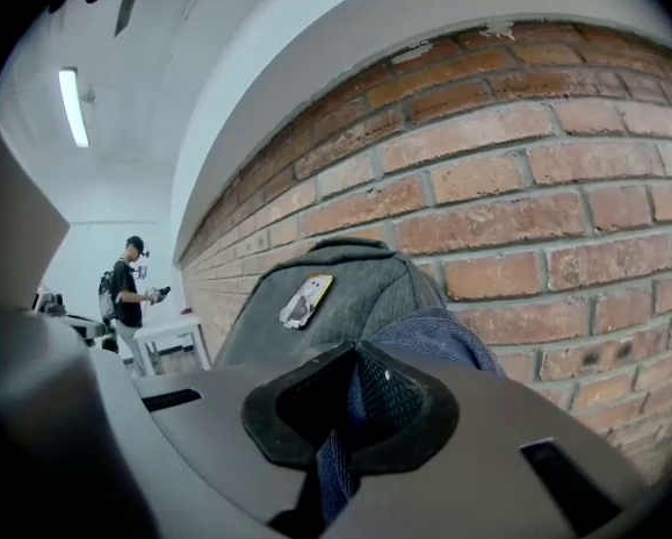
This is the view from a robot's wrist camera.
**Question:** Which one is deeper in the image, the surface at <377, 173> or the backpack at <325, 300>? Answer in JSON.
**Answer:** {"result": "surface at <377, 173>"}

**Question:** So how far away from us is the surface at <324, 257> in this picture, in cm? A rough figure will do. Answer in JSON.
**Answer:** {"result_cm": 22}

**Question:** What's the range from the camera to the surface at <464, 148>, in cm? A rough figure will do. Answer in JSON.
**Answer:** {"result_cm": 14}

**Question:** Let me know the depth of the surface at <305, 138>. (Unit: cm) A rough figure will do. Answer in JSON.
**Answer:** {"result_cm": 30}

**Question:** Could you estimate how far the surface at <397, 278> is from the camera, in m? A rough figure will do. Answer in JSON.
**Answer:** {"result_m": 0.12}

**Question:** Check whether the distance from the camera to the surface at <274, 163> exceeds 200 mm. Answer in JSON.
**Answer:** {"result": true}

